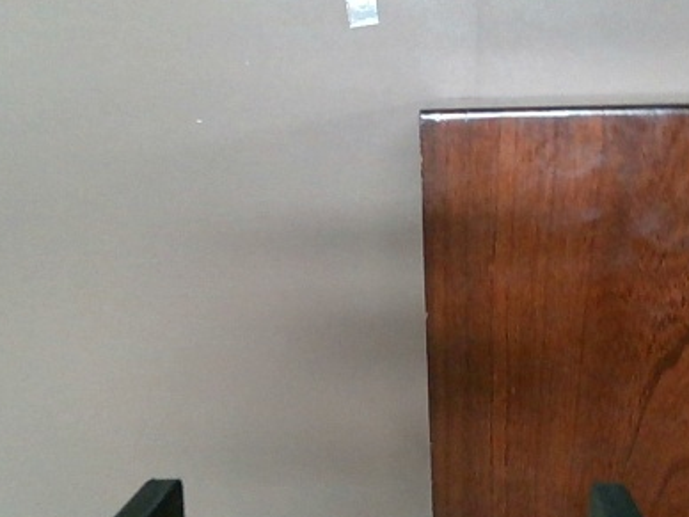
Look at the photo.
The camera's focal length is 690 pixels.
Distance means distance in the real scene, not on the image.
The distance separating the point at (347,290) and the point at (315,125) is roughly 0.145 metres.
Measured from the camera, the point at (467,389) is 0.390 metres away.
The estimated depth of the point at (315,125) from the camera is 0.577 metres.
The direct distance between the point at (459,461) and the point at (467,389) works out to 0.045 metres.
